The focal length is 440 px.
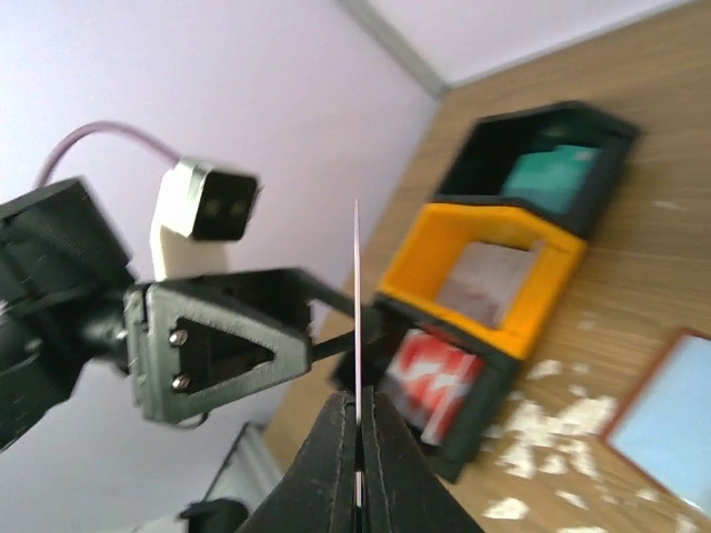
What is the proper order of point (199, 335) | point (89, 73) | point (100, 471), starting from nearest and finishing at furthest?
point (199, 335)
point (89, 73)
point (100, 471)

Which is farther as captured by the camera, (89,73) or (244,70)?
(244,70)

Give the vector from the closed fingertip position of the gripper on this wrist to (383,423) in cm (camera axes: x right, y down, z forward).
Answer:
(0.4, -0.6, -1.9)

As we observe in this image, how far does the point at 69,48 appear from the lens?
0.572m

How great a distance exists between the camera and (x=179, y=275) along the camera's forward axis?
0.238m

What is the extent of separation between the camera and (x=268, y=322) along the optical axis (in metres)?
0.191

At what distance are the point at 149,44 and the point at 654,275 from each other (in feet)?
2.233

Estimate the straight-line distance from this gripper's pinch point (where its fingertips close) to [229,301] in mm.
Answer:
123

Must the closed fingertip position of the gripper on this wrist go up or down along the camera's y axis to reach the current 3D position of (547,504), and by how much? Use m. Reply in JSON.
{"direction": "down", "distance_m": 0.147}

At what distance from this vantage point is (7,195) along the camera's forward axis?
1.845 ft

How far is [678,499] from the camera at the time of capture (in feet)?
0.886

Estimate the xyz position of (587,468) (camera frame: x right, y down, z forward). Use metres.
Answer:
(0.170, 0.148, 0.318)

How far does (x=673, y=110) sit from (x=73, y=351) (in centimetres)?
54.2

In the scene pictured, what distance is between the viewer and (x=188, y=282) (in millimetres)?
210

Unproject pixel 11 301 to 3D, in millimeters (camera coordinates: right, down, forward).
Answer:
(-205, 20, 255)

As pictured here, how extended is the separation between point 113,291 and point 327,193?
20.83 inches

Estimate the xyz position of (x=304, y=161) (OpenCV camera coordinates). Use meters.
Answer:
(-0.089, -0.182, 0.742)

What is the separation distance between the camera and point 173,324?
0.197 metres

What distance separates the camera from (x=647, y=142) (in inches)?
16.32

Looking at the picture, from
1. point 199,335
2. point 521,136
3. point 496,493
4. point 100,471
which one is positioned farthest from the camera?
point 100,471

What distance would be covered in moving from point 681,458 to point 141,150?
691 mm

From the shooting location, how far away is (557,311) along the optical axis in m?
0.402

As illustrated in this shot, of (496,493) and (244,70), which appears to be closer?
(496,493)

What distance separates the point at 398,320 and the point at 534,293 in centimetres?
17.9

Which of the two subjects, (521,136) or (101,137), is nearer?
(521,136)

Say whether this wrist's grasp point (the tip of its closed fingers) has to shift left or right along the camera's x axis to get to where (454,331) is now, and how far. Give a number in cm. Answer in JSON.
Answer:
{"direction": "right", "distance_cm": 8.8}

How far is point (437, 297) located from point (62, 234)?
0.380 m
